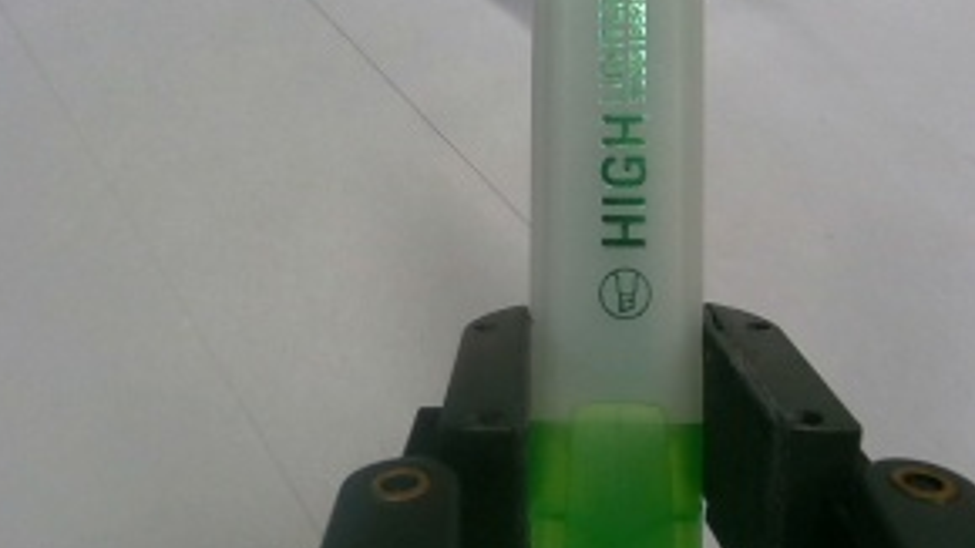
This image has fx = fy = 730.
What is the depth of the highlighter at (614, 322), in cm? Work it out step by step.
True size: about 1.9 cm
Opposite edges: (536, 322), (698, 323)
Size in the image = sqrt((698 - 536)^2 + (323 - 322)^2) = 162 px
Distance = focal length * true size / size in the image = 730 * 1.9 / 162 = 8.6 cm
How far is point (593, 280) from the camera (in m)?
0.084
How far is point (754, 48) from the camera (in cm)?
23.4
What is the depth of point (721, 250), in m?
0.202
